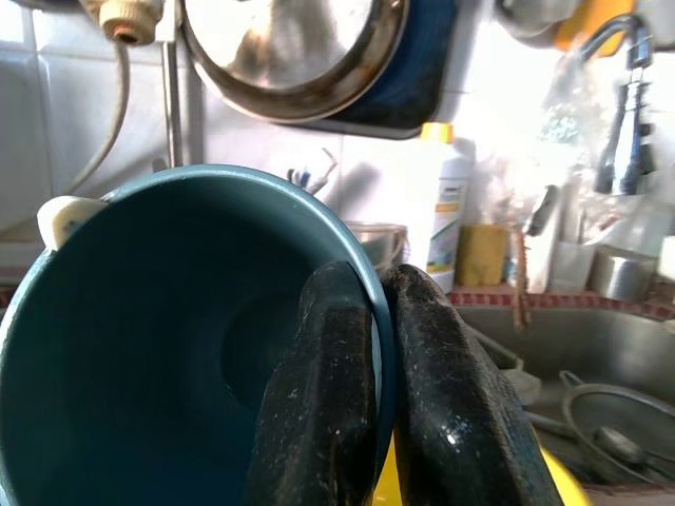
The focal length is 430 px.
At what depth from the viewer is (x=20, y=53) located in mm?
497

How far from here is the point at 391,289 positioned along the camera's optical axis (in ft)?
0.253

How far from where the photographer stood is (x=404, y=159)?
0.556 meters

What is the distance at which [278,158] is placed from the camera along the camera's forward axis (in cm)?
57.6

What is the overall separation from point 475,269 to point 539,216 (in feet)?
0.385

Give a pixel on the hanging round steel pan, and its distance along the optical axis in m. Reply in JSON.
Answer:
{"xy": [289, 52], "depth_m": 0.473}

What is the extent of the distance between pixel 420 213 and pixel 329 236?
0.466 metres

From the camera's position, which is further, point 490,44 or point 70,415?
point 490,44

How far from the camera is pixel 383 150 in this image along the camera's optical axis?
1.957 ft

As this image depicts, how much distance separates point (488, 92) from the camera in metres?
0.595

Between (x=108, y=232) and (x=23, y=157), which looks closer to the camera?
(x=108, y=232)

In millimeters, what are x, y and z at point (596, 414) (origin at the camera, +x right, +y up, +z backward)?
(331, -216, -548)

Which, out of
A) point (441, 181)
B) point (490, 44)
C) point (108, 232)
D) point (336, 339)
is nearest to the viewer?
point (336, 339)

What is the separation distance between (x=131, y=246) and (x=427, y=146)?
481mm

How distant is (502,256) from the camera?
0.629 m

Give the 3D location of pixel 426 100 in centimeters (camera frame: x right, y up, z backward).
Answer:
(10.8, 19.0, -54.1)

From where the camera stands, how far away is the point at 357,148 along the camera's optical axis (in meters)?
0.590

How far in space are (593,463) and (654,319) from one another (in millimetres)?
233
